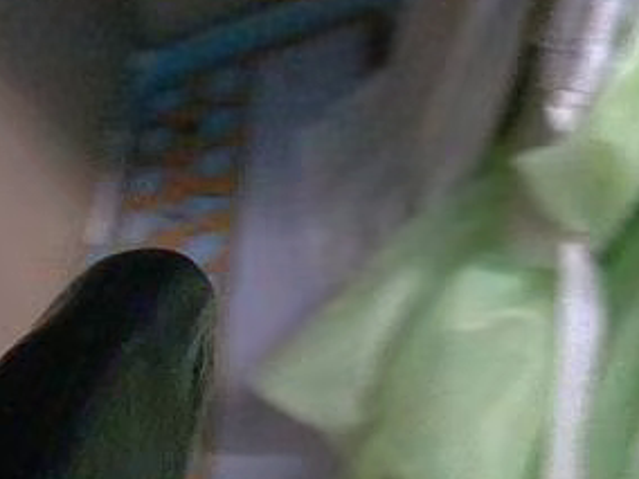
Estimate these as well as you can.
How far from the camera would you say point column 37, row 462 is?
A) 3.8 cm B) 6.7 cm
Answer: B)
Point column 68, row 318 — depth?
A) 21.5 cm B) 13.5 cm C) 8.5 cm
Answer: C)
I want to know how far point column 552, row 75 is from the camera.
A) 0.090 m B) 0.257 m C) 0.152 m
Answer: B)
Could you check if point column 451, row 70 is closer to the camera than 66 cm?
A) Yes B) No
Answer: A)
